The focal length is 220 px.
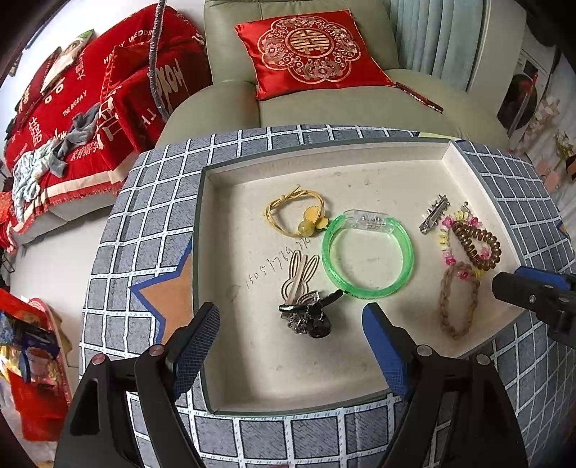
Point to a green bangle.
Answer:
(367, 257)

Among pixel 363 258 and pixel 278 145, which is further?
pixel 278 145

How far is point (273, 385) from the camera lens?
0.452ft

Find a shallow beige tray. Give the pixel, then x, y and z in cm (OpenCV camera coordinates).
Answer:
(212,273), at (-6.4, 2.2, 17.4)

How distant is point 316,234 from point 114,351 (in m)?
0.24

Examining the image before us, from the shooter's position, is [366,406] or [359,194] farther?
[359,194]

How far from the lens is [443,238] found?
0.17 metres

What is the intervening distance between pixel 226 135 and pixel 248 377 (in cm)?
28.5

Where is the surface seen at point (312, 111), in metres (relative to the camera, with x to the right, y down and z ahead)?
(0.050, -0.311, 0.446)

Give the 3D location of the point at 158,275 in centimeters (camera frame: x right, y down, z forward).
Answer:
(-12.8, 2.9, 18.6)

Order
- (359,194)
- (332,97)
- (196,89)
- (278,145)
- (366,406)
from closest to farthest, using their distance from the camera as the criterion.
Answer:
(366,406)
(359,194)
(278,145)
(332,97)
(196,89)

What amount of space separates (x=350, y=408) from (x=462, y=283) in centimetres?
14.2

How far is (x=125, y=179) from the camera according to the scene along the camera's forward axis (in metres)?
0.59

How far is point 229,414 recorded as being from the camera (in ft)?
0.35

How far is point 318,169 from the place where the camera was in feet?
0.72

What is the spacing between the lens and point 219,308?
16.5 cm

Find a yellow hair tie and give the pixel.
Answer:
(293,215)

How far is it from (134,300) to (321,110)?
1.669 feet

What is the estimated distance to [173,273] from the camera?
18.6 centimetres

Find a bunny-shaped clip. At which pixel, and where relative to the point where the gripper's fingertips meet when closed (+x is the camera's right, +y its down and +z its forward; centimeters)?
(300, 275), offset (0.8, -1.2, 3.9)

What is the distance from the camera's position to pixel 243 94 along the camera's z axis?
51.2 centimetres
